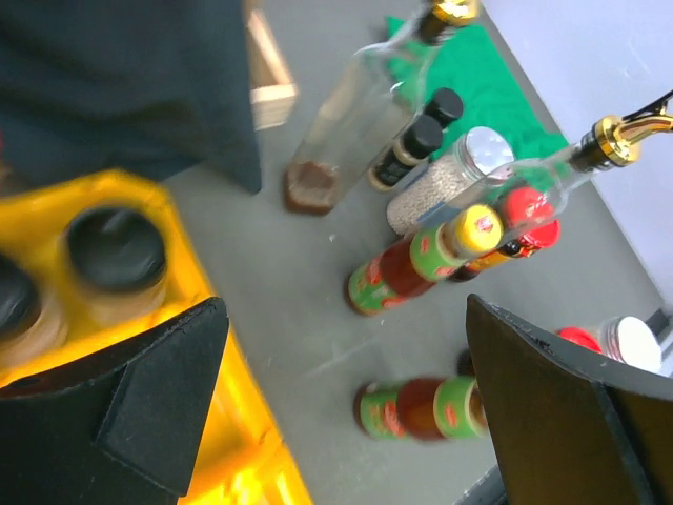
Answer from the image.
From where the picture was taken, point [496, 386] is about 117 mm away.
From where the picture was taken, point [407, 155] is about 435 mm away.
From where the picture was taken, point [503, 107] is about 652 mm away.
From where the picture was taken, point [656, 119] is about 242 mm away.
